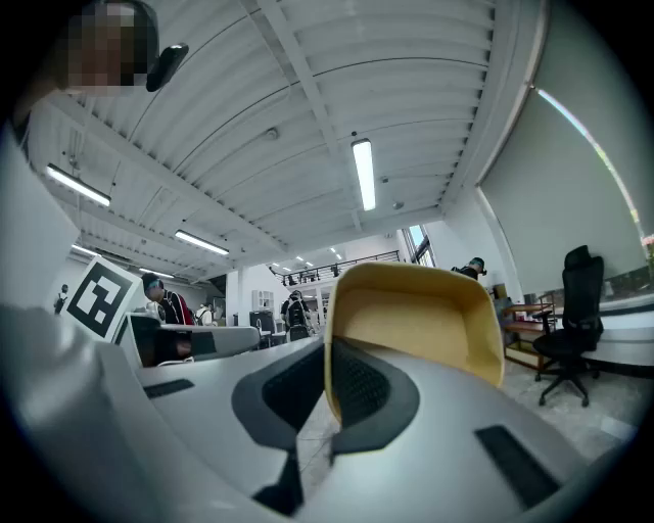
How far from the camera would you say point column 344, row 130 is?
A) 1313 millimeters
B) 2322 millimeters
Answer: A
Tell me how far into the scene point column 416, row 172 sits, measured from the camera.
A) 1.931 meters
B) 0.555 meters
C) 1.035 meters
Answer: A
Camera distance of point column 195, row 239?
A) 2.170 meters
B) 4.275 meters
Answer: A
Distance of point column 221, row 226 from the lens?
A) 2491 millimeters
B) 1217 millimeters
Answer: A
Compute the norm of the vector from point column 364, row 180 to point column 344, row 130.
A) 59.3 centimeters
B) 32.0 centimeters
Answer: A
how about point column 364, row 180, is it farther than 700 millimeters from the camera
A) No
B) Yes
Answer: B
